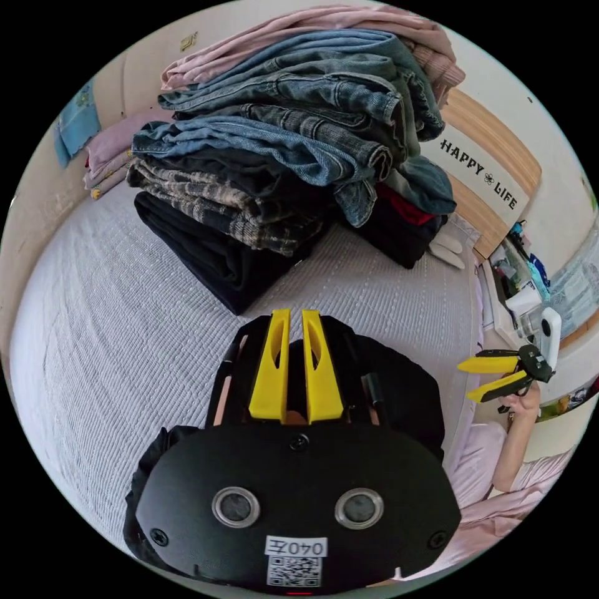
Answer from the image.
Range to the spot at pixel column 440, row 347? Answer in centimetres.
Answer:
35.1 centimetres
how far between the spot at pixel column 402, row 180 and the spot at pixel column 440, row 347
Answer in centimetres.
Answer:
39.7 centimetres
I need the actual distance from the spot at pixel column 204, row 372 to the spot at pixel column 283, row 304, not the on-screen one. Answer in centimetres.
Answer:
20.0 centimetres
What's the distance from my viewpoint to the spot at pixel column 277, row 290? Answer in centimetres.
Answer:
36.2 centimetres
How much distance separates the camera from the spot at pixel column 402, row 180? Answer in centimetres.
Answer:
27.8 centimetres
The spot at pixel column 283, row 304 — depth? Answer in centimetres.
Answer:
35.0 centimetres
